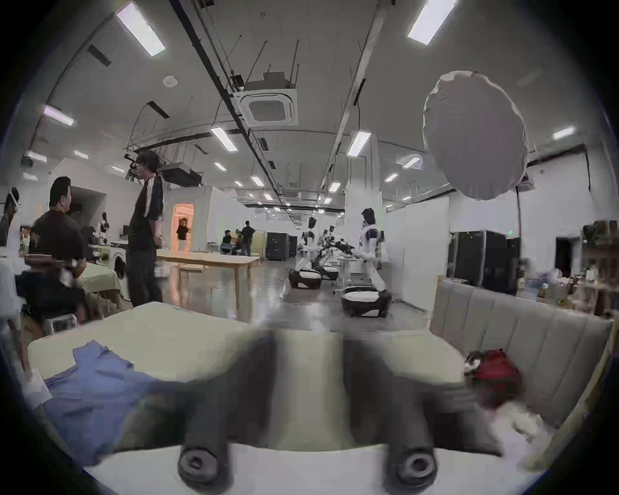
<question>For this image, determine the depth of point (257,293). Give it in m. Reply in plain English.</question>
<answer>Maybe 3.30 m.</answer>
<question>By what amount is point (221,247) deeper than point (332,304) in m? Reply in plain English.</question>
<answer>About 3.23 m further away.</answer>
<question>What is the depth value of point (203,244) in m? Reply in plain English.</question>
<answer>About 6.37 m.</answer>
